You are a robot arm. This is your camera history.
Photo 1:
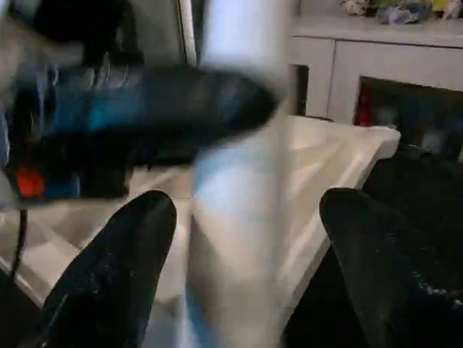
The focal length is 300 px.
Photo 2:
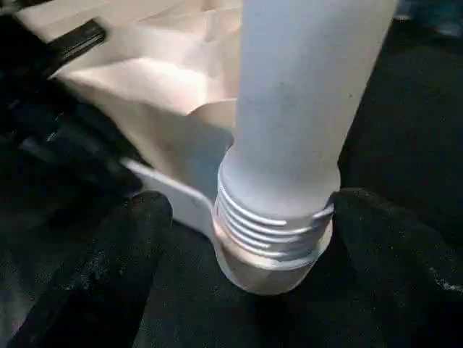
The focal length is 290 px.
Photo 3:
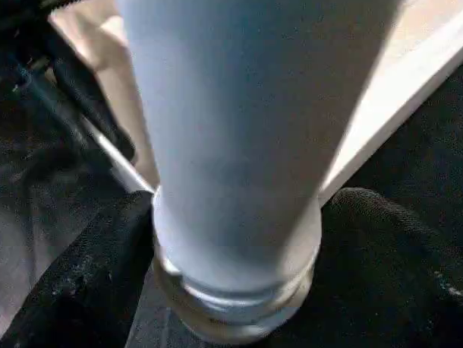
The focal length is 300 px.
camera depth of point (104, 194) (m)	0.152
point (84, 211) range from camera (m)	0.144
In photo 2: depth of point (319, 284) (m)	0.149
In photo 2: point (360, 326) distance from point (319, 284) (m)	0.026
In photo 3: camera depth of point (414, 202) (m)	0.165
